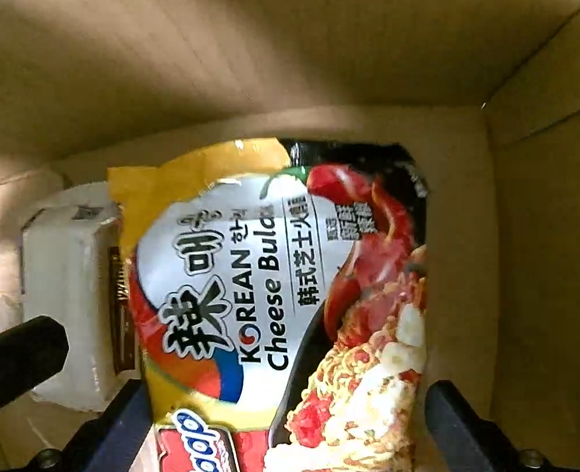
Depth to the point at (454, 409), please.
About 8.3 centimeters
How far is the point at (64, 416) from where the picture was taken?
About 17.0 centimeters
As seen in the photo, which lies farther from the camera: the box walls located at (577, 268) or the point at (503, 264)?
The point at (503, 264)
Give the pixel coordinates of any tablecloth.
No tablecloth visible
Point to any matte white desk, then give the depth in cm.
Not in view
